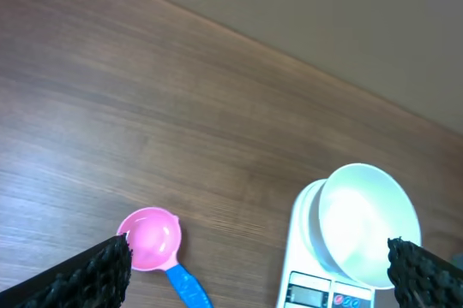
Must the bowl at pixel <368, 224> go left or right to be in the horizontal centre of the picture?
left

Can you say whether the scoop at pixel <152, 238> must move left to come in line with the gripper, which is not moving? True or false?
False.

